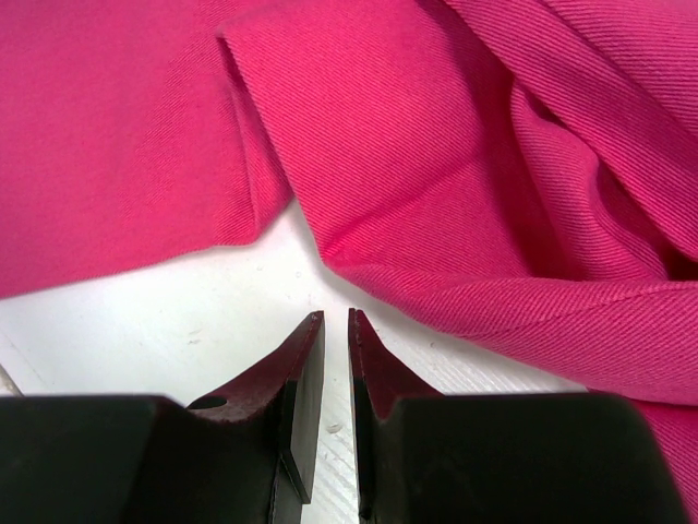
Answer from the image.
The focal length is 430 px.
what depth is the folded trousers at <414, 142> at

About 17.4 cm.

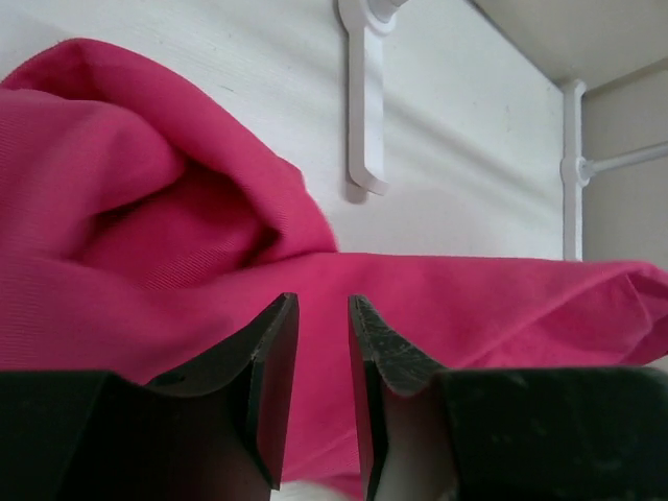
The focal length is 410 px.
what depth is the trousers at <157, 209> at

About 22.3 cm.

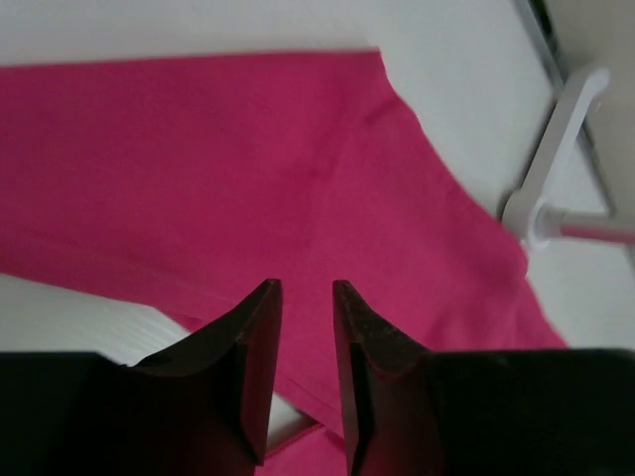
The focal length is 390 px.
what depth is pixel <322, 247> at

About 25.2 cm.

